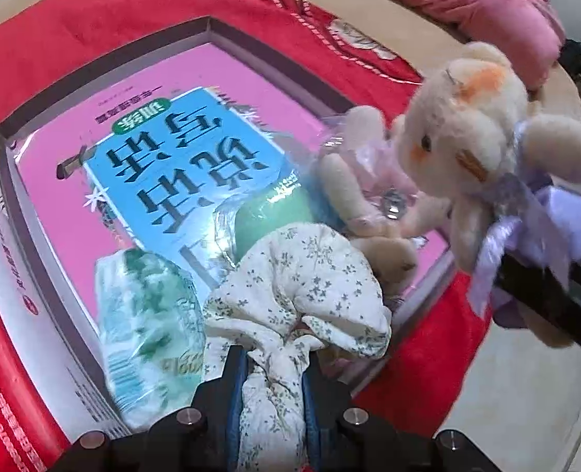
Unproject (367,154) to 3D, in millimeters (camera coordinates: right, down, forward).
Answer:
(38, -41, 152)

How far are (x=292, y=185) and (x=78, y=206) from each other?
14.0 centimetres

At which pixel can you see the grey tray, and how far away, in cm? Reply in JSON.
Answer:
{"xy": [225, 27], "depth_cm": 24.6}

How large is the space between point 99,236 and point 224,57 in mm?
197

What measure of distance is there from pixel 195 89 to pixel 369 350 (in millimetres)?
232

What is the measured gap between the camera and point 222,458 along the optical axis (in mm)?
61

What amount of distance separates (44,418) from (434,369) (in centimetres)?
20.8

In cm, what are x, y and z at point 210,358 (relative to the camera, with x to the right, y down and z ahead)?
(-2.9, 4.4, 10.8)

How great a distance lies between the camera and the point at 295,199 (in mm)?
157

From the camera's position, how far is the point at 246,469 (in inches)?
3.04

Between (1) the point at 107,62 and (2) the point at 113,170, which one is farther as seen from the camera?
(1) the point at 107,62

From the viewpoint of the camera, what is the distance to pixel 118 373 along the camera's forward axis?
96 mm

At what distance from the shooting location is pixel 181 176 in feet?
0.641

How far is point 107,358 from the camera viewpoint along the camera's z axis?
0.319 feet

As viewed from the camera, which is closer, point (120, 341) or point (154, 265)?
point (120, 341)

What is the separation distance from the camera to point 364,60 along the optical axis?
286 mm

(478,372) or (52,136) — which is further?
(478,372)

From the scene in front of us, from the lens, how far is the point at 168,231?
0.178 meters
